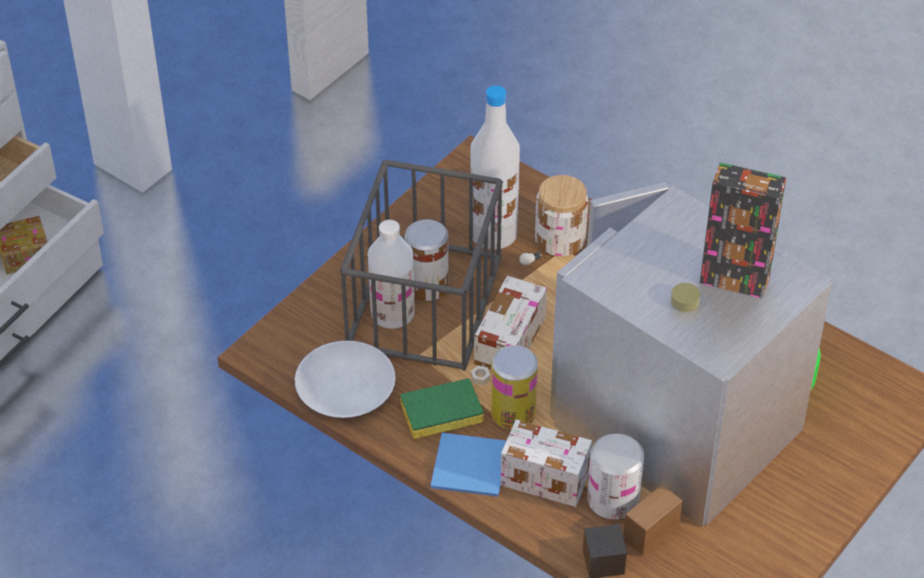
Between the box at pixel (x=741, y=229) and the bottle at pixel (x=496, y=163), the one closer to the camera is the box.
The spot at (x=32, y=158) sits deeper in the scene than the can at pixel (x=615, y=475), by 125 cm.
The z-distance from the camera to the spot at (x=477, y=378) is 298 cm.
